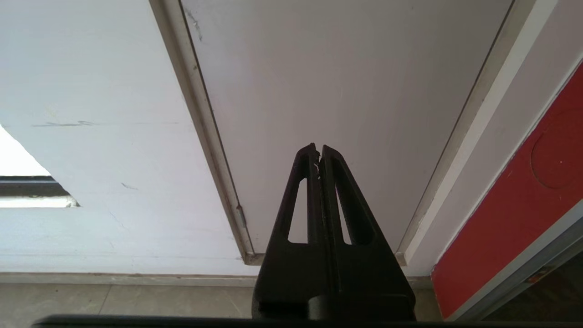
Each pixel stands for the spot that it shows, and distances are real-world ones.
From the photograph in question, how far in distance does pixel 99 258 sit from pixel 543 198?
50.82 inches

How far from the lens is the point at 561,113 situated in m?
0.503

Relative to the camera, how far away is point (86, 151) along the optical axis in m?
0.663

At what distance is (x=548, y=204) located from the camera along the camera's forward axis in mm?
531

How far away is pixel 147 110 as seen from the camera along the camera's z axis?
0.574m

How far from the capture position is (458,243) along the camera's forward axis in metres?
0.836

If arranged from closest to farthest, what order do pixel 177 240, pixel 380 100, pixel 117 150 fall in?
1. pixel 380 100
2. pixel 117 150
3. pixel 177 240

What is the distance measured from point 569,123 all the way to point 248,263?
0.928m

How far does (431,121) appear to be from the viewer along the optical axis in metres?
0.610

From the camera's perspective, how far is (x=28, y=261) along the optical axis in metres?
1.102

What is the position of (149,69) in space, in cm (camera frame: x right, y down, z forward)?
(-24.7, -16.7, 51.1)

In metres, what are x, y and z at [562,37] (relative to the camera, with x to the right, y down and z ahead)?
(0.410, -0.195, 0.448)

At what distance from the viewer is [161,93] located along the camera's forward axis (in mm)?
545

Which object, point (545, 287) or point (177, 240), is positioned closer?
point (545, 287)

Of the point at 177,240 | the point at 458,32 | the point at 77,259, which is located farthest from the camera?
the point at 77,259

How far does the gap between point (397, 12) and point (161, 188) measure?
2.122ft

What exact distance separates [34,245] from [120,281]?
12.50 inches

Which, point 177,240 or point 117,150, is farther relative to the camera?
point 177,240

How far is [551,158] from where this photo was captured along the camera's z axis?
1.722 feet

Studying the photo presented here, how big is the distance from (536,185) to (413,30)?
37.8cm

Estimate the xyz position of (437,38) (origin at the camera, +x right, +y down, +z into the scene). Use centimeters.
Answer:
(24.0, -21.1, 48.5)

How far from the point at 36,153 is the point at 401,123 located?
81.6 cm

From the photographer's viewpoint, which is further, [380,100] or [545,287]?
[545,287]
